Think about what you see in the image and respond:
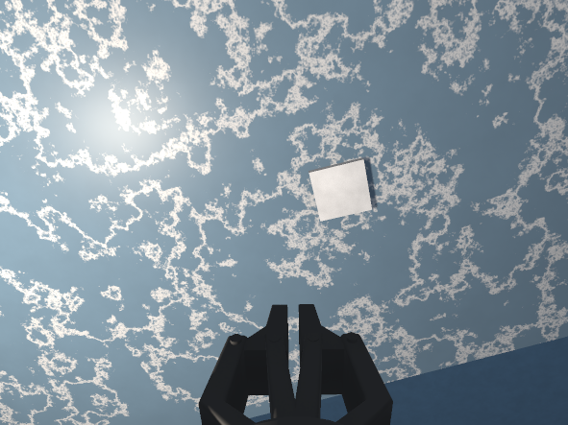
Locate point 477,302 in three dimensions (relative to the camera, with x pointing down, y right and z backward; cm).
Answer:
(13.3, 28.4, -48.8)

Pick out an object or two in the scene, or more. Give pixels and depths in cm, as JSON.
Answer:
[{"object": "tile", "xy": [340, 189], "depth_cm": 41.3}]

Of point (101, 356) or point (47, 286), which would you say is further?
point (101, 356)

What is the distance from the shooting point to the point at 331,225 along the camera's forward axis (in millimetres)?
443

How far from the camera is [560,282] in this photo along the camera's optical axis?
472 millimetres

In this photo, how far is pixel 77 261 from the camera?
470mm

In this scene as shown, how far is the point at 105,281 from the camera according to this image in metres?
0.483

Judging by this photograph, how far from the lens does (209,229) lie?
0.447 meters

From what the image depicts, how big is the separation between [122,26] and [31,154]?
19.6 centimetres

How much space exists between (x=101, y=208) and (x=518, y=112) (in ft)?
1.714

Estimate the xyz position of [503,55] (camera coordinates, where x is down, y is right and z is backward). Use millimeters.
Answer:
(-169, 235, -361)

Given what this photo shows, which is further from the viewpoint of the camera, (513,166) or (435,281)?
(435,281)

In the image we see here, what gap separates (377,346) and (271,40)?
45.8 cm

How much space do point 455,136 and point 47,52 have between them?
18.43 inches

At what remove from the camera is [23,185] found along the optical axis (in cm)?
42.7

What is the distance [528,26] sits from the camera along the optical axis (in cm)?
35.0

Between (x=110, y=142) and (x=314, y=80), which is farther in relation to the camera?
(x=110, y=142)

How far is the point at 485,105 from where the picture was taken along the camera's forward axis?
14.99 inches
